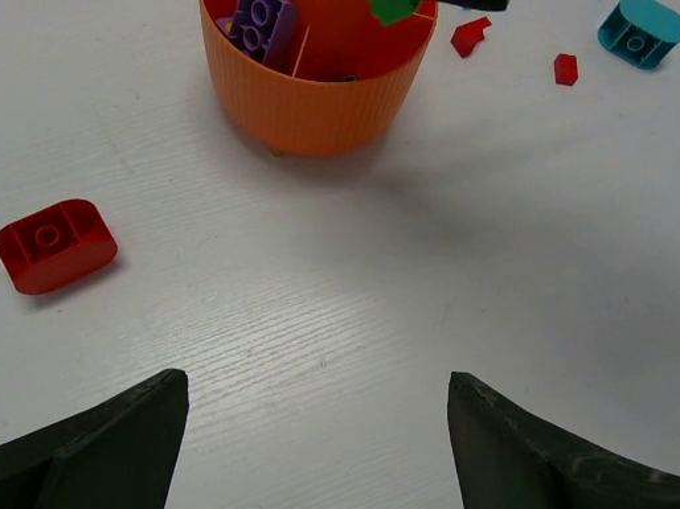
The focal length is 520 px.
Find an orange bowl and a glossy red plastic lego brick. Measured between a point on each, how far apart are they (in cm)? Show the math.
Orange bowl: pixel (293, 106), depth ≈ 31.2 cm
Glossy red plastic lego brick: pixel (57, 245), depth ≈ 30.4 cm
Gap across the image ≈ 16.2 cm
Depth gap = 31.2 - 30.4 = 0.8 cm
Distance = sqrt(gap across the image^2 + depth gap^2) = sqrt(16.2^2 + 0.8^2) = 16.2 cm
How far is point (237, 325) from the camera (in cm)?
34.7
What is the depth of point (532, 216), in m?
0.404
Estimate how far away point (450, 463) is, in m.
0.341
